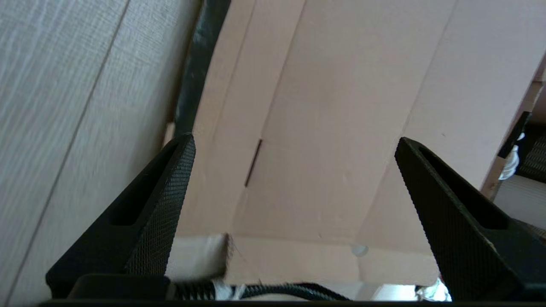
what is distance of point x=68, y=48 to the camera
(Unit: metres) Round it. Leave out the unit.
0.14
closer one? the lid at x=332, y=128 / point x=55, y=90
point x=55, y=90
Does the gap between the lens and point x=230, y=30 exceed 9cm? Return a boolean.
true
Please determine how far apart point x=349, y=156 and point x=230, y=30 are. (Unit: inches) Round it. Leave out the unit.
6
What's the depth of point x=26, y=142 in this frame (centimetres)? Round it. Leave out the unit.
14
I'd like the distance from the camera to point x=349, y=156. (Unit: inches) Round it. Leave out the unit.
11
